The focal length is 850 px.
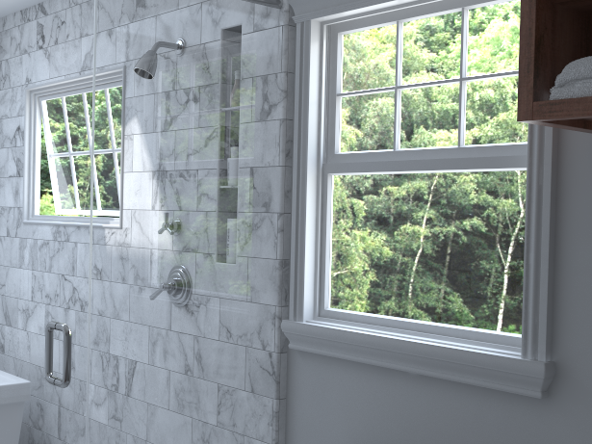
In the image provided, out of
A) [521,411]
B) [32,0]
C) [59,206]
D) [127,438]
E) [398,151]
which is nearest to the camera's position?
[521,411]

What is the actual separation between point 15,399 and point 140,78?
2.59 meters

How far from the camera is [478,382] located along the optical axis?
2352 millimetres

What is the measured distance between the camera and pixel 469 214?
14489mm

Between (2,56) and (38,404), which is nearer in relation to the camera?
(38,404)

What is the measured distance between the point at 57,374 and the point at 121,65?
95.8 inches

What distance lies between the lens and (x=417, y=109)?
1524 cm

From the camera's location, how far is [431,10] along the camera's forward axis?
2.62 m

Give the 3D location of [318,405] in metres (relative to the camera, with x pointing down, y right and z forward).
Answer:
(0.62, 0.07, 2.86)

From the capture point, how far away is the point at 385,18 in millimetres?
2758

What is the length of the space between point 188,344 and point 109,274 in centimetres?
78

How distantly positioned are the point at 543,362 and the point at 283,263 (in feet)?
3.42

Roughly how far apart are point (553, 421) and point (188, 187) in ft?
13.8

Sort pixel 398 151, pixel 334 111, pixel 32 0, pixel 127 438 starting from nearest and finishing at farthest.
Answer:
pixel 398 151 → pixel 334 111 → pixel 127 438 → pixel 32 0

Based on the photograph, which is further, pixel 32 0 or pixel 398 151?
pixel 32 0

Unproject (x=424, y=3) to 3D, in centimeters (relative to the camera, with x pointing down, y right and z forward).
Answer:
(-66, 39, 259)

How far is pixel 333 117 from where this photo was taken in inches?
115

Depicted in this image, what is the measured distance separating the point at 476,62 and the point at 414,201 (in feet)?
8.82

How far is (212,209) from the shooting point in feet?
19.7

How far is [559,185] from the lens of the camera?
2.21 metres

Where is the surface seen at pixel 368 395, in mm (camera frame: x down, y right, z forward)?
(547, 227, 2696)

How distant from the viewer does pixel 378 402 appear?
2661 millimetres

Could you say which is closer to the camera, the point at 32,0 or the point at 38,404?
the point at 38,404
